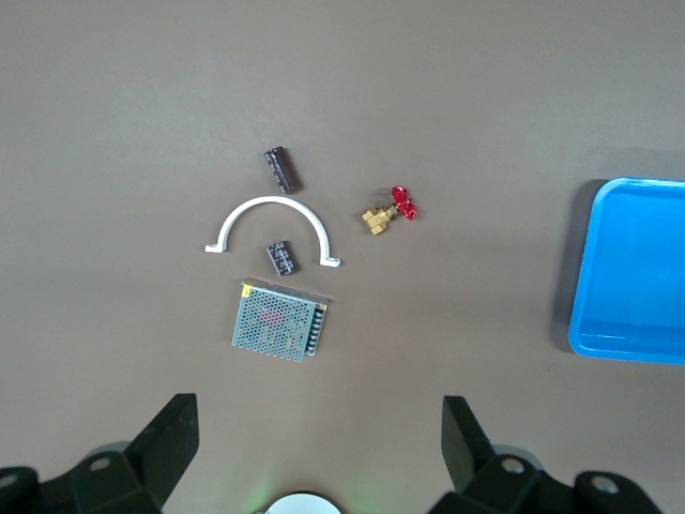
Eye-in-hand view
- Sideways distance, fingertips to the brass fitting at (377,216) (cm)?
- About 5.4cm right, I think.
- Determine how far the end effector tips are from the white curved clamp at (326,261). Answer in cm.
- The gap is 44.8cm.
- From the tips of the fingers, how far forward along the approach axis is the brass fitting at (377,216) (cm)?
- Something like 43.7cm.
